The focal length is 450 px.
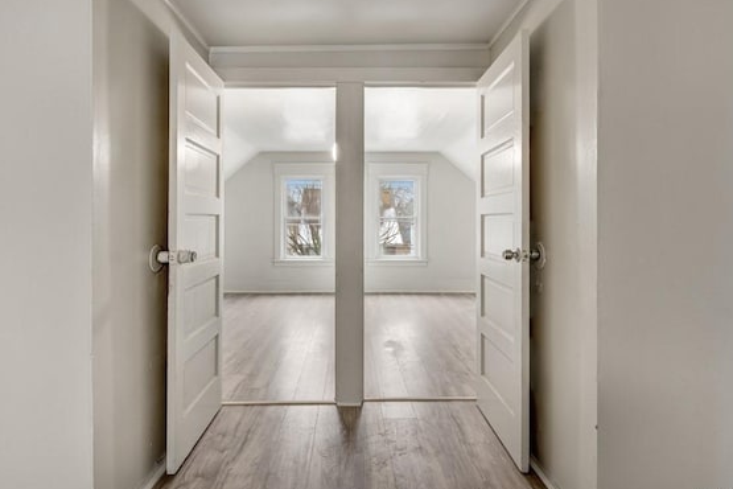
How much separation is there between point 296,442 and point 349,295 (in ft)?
2.84

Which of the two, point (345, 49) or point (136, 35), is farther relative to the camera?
point (345, 49)

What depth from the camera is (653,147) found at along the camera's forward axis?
1.48m

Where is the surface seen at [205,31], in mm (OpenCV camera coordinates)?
(-911, -1205, 2469)

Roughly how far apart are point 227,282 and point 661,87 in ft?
22.0

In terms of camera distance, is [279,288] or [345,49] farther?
[279,288]

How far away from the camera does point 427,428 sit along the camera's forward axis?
2.43 m

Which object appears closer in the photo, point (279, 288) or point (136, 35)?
point (136, 35)

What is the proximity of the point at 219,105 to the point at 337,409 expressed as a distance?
190 cm

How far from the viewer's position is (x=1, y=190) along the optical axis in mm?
1429

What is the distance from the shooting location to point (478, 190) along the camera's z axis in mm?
2609

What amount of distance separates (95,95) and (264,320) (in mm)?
4108

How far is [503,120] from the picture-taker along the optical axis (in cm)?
218

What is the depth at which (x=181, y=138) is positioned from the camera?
6.20 ft

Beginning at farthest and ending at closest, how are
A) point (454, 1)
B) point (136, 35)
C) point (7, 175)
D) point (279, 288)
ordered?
point (279, 288) → point (454, 1) → point (136, 35) → point (7, 175)

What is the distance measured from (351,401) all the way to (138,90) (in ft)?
6.64

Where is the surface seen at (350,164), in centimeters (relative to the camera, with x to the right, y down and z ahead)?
(-10, -49, 271)

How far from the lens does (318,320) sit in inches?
210

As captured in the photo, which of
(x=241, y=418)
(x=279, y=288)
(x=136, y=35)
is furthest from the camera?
(x=279, y=288)

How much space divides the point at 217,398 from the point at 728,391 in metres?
2.33

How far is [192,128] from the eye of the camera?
2.04 meters

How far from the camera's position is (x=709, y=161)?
149 centimetres

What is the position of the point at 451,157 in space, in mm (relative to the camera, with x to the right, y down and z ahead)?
(1350, -1392, 7193)
